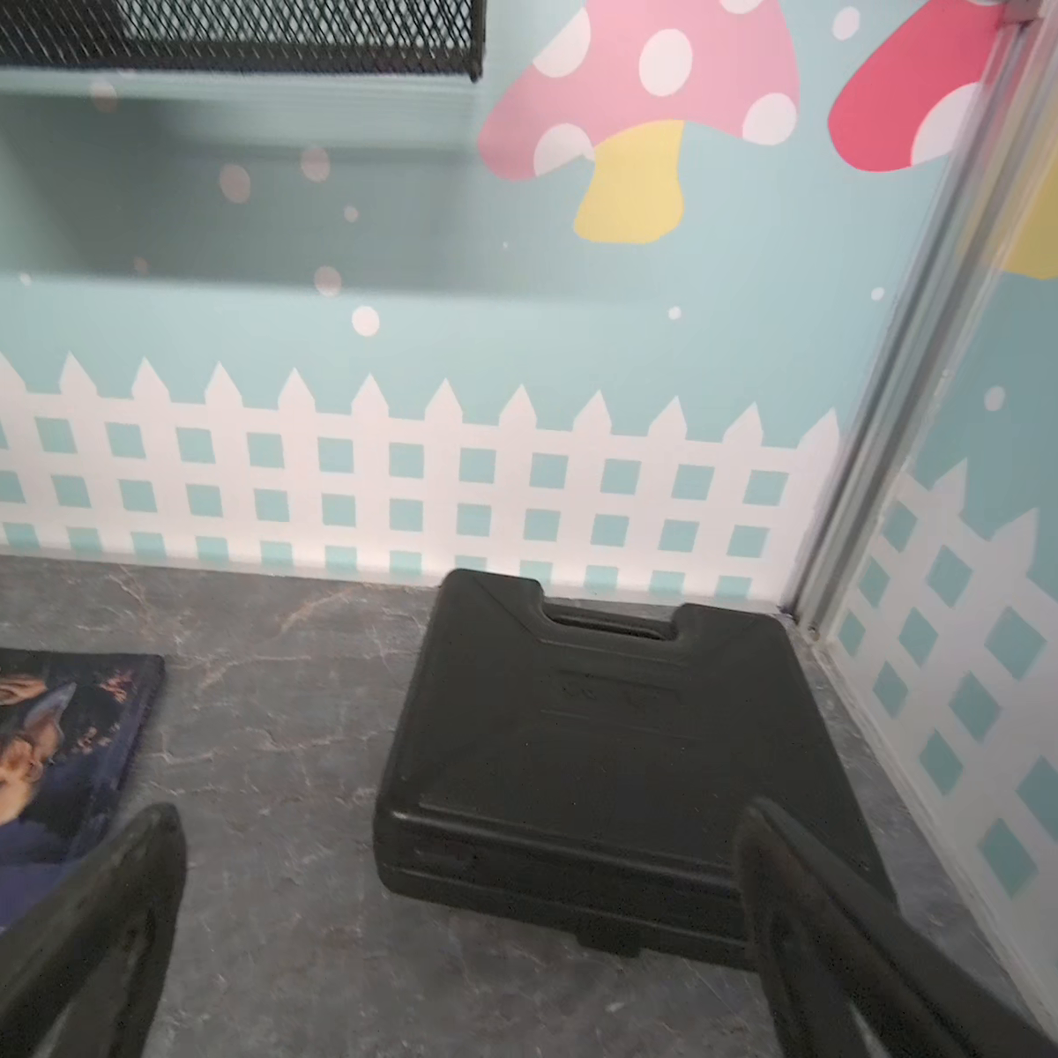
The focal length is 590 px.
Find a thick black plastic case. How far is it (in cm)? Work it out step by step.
Pixel: (591, 736)
Edges: (394, 739), (859, 809)
Size in the image = sqrt((859 - 394)**2 + (809 - 739)**2) = 470 px
Actual size ~ 22.8 cm
Depth = focal length * actual size / size in the image = 590 * 22.8 / 470 = 28.6 cm
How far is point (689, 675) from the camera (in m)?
0.350
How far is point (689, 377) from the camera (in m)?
0.467
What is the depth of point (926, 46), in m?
0.369
